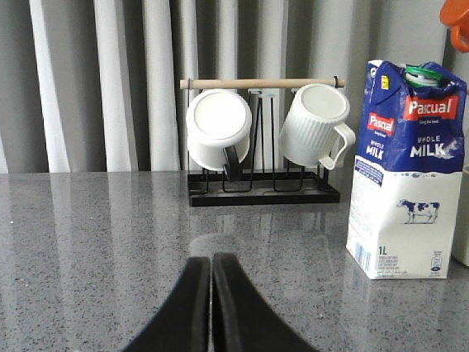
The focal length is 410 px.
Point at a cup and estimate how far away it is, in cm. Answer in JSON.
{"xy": [313, 126], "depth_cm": 53.9}
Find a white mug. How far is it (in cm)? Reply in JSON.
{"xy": [467, 247], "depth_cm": 40.1}
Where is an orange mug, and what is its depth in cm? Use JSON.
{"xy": [461, 16], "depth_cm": 57.0}
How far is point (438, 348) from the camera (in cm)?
29.8
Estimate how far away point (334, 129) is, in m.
0.540
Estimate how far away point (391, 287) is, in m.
0.378
